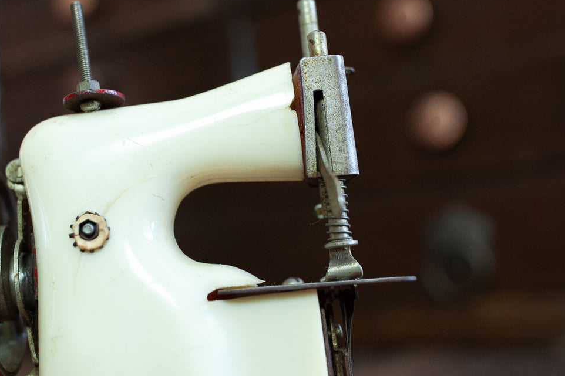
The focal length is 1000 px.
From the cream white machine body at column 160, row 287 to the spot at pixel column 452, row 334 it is 29.3 cm.
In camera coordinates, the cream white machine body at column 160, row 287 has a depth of 29.6 cm.
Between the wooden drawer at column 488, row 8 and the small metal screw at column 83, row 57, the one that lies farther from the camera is the wooden drawer.
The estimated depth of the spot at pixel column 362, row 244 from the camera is 56.7 cm.
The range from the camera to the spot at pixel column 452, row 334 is 54.6 cm.
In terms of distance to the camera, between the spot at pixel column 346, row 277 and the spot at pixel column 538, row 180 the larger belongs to the spot at pixel column 538, row 180.
